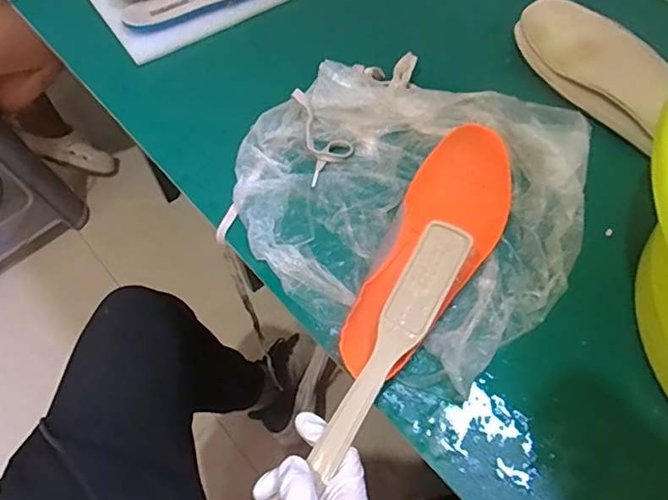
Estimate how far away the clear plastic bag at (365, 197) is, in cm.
47.3
